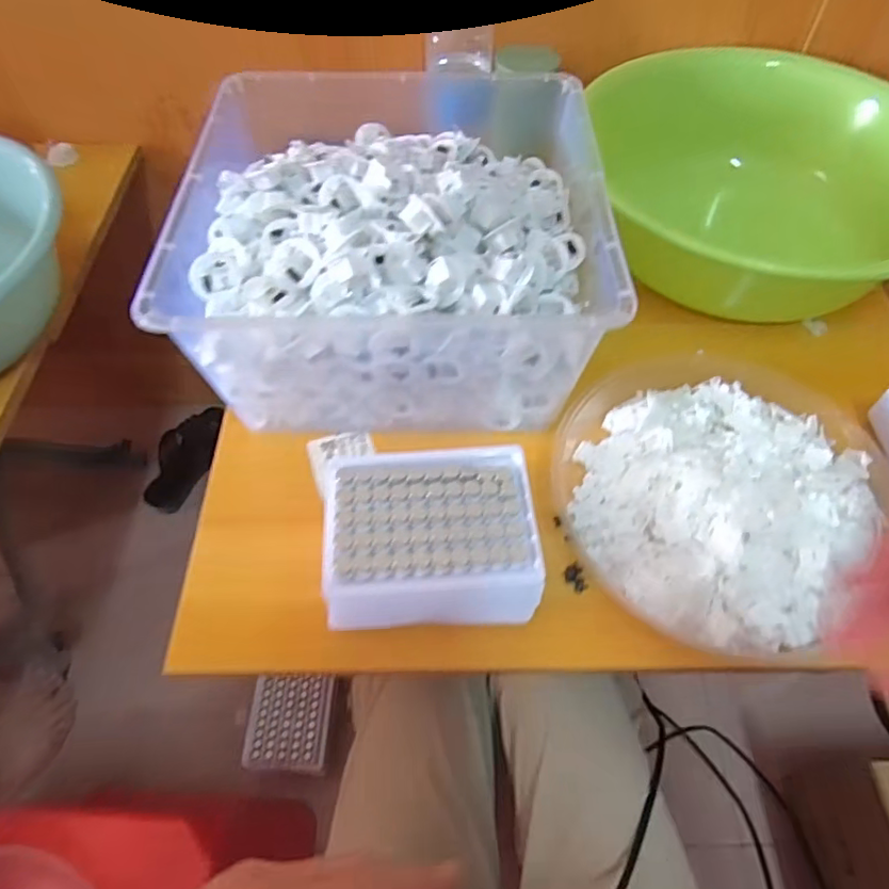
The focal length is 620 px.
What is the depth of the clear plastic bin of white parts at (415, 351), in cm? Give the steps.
Endpoints: (129, 306), (637, 306)
Actual size ~ 41.3 cm
Apparent size = 637 - 129 = 508 px
Depth = focal length * actual size / apparent size = 620 * 41.3 / 508 = 50.4 cm
